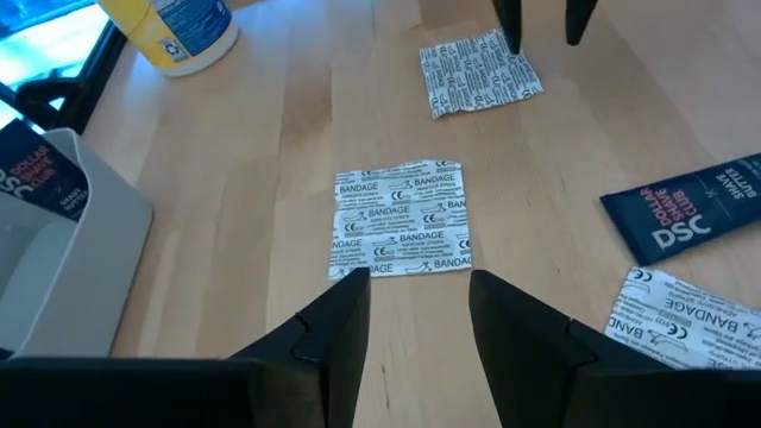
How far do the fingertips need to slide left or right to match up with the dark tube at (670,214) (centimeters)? From here, 14.2 cm to the right.
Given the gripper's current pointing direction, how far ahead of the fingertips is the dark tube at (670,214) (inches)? Close to 3.7 in.
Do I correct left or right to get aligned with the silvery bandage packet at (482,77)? The silvery bandage packet at (482,77)? right.
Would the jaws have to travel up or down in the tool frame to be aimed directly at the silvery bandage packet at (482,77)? Move the gripper up.
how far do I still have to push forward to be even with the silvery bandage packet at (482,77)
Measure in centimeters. Looks like 22.9 cm.
